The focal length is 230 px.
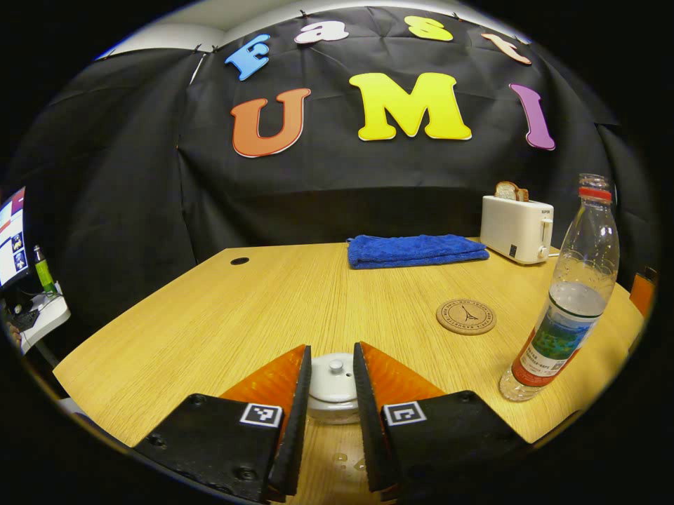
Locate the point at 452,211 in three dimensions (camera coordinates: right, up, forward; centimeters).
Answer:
(33.5, 13.7, 58.1)

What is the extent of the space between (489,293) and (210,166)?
3.017 feet

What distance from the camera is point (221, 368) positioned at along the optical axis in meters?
0.201

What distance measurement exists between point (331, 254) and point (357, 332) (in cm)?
34.6

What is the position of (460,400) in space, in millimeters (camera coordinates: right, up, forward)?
(50, -66, 60)

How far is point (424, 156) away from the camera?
1.787ft

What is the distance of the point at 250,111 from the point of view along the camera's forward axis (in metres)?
0.617

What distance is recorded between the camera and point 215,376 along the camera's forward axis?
187 millimetres

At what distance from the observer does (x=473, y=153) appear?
0.500 meters

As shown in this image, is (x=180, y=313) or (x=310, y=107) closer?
(x=180, y=313)

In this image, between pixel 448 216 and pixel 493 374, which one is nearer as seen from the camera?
pixel 493 374

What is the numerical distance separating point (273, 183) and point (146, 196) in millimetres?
512

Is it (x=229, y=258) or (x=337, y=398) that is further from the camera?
(x=229, y=258)

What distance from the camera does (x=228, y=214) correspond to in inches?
29.25

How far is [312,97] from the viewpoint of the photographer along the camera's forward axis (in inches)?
22.28

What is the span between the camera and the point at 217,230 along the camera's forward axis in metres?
0.773

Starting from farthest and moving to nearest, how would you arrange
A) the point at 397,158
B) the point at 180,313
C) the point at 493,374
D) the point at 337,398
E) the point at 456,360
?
1. the point at 397,158
2. the point at 180,313
3. the point at 456,360
4. the point at 493,374
5. the point at 337,398

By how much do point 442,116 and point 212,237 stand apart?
0.931 m

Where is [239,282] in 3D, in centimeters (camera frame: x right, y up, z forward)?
(-21.3, -7.3, 45.1)

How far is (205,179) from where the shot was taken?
0.700 meters

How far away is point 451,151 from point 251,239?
0.727 meters

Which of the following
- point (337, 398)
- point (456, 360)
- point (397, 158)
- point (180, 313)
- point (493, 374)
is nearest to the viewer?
point (337, 398)

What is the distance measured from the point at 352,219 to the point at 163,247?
712 millimetres
